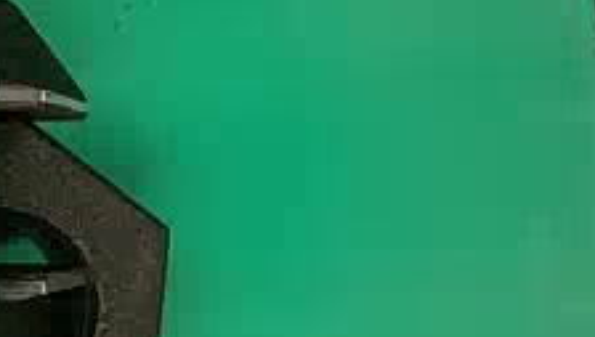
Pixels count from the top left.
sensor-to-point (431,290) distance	31.5 centimetres
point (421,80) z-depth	32.5 centimetres
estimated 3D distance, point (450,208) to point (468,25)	11.5 centimetres
